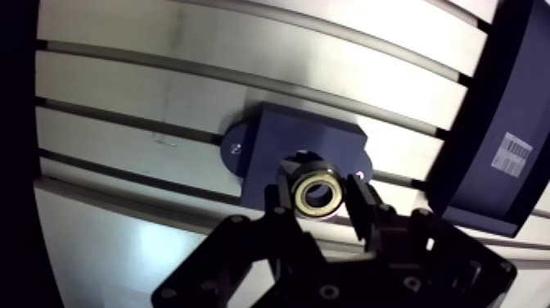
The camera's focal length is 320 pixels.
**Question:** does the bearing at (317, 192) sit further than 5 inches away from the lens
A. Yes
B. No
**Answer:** A

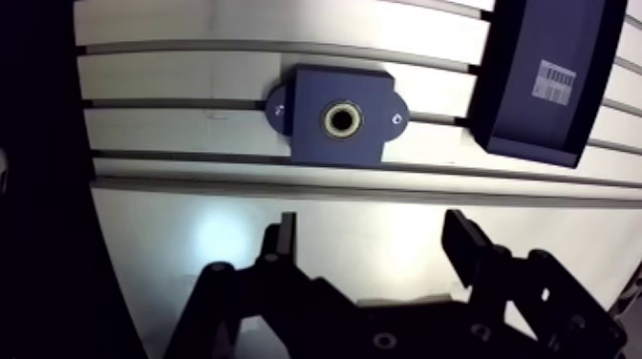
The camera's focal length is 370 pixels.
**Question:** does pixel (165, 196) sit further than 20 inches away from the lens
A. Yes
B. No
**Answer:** B

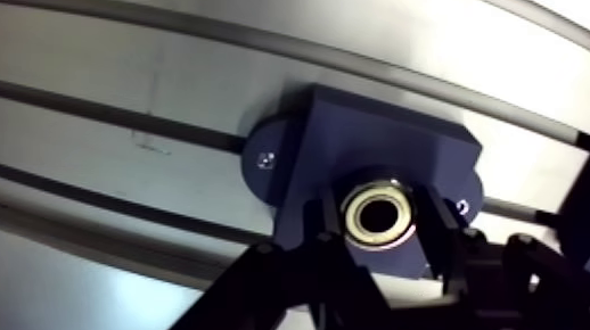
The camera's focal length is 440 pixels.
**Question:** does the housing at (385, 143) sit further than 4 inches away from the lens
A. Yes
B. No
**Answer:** A

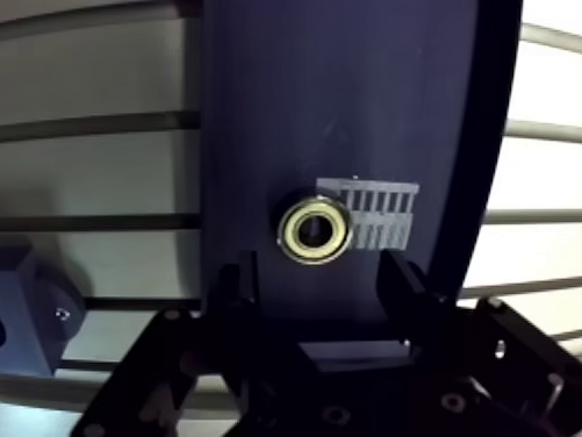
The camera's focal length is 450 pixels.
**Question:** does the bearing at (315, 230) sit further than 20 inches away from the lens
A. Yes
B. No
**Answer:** B

